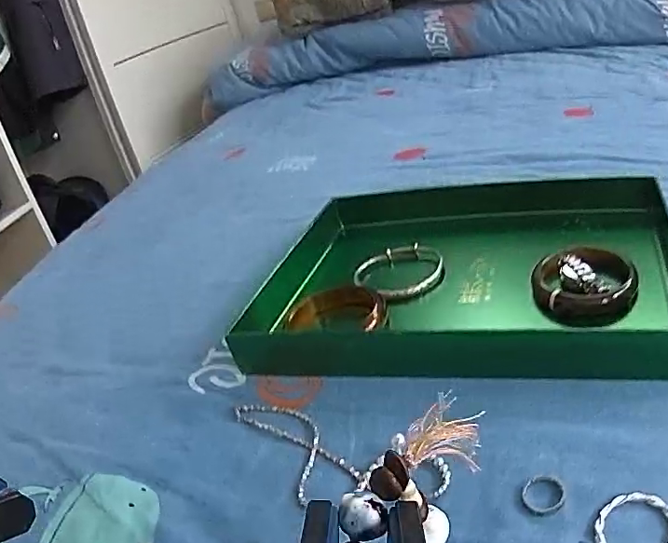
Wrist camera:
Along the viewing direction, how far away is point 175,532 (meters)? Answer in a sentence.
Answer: The camera is separated from point 175,532 by 0.291 m.
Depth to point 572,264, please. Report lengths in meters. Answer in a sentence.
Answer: Looking through the camera, point 572,264 is about 0.377 m away.
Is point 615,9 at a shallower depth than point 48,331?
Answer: no
